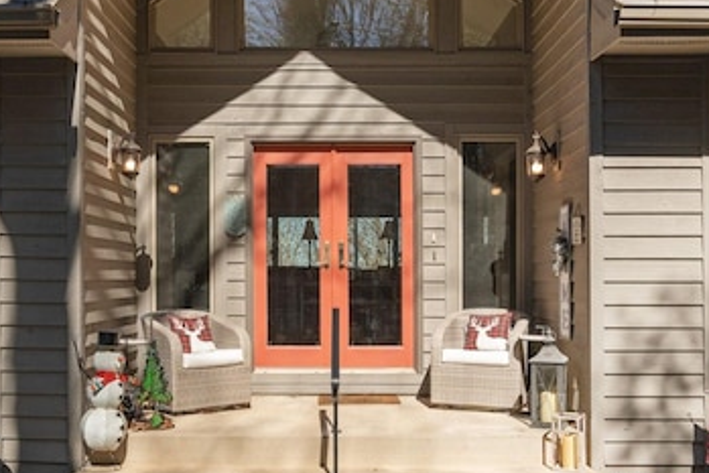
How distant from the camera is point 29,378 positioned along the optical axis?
16.0 feet

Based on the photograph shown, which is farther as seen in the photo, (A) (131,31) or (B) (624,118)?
(A) (131,31)

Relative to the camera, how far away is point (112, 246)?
5.67 m

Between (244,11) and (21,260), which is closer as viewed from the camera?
(21,260)

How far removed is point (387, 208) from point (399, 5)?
5.49 ft

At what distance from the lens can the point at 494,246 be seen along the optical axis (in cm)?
659

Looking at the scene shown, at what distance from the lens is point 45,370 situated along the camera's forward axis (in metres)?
4.87

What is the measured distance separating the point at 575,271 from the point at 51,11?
3.57 meters

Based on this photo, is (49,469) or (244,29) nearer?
(49,469)

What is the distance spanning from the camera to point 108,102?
562 centimetres

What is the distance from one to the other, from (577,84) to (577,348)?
170 centimetres

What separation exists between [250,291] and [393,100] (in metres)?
1.93

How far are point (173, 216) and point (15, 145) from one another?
67.1 inches

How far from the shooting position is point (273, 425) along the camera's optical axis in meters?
5.26

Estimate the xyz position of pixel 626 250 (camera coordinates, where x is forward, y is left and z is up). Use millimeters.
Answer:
(5098, -1685, -89)

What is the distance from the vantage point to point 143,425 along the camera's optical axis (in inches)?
201

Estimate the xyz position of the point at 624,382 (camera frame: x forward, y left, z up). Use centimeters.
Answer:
(505, -166, -90)

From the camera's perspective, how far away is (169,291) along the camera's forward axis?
21.0 feet

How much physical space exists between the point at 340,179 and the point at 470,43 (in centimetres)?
153

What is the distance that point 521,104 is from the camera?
6.56 metres

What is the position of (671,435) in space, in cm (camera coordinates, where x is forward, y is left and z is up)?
(506, -194, -123)
